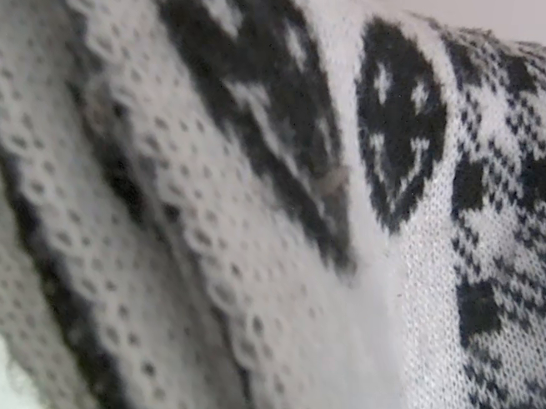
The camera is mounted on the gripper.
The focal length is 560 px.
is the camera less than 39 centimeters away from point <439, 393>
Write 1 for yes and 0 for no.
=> 1
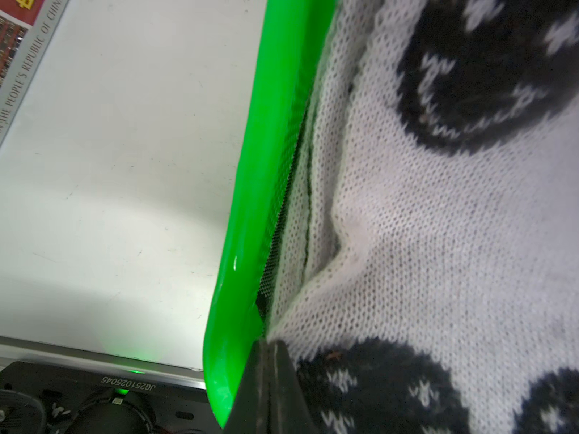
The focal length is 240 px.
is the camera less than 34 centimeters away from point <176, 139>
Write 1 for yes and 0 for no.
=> 1
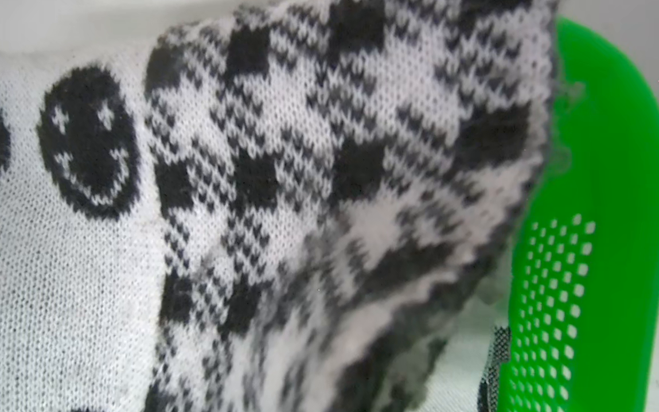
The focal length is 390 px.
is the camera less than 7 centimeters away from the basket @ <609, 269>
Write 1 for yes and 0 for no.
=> 0
